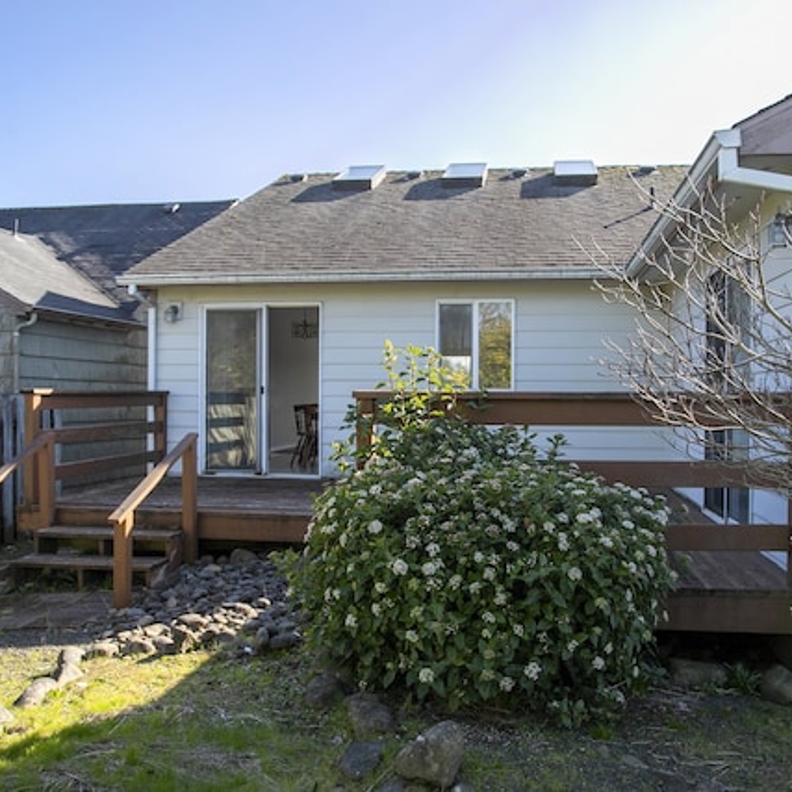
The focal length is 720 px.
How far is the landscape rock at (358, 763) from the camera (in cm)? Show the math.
Edges: (338, 760), (382, 760)
Physical size ≈ 17.7 cm
Size in pixels = 382 − 338 = 44 px
Distance = focal length × physical size ÷ size in pixels = 720 × 17.7 ÷ 44 = 289.6 cm
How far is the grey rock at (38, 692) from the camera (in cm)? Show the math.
Edges: (21, 707), (51, 678)
Physical size ≈ 22.2 cm
Size in pixels = √((51 − 21)² + (707 − 678)²) = 42 px
Distance = focal length × physical size ÷ size in pixels = 720 × 22.2 ÷ 42 = 380.6 cm
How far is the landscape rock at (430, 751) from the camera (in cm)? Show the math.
Edges: (396, 756), (465, 756)
Physical size ≈ 27.0 cm
Size in pixels = 465 − 396 = 69 px
Distance = focal length × physical size ÷ size in pixels = 720 × 27.0 ÷ 69 = 281.7 cm
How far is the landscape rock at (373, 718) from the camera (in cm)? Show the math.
Edges: (347, 715), (394, 715)
Physical size ≈ 21.0 cm
Size in pixels = 394 − 347 = 47 px
Distance = focal length × physical size ÷ size in pixels = 720 × 21.0 ÷ 47 = 321.7 cm
